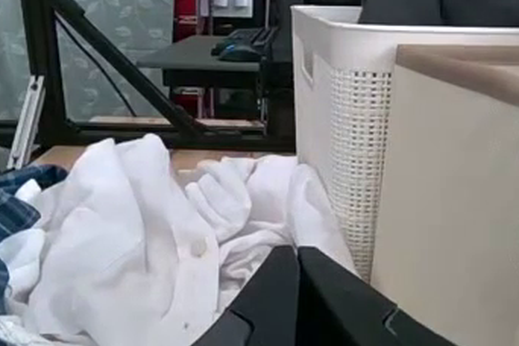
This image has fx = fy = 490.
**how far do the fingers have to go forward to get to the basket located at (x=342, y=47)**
approximately 186 mm

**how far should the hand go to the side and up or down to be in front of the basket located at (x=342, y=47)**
42 mm right and 31 mm up

